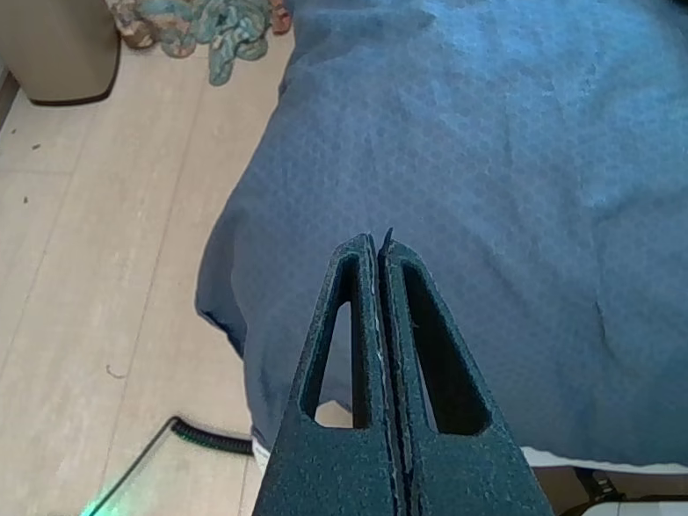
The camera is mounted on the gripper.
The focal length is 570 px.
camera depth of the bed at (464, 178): 35 centimetres
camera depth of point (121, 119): 122 centimetres
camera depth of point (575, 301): 35 centimetres
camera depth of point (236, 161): 118 centimetres
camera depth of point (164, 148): 119 centimetres
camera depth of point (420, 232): 34 centimetres
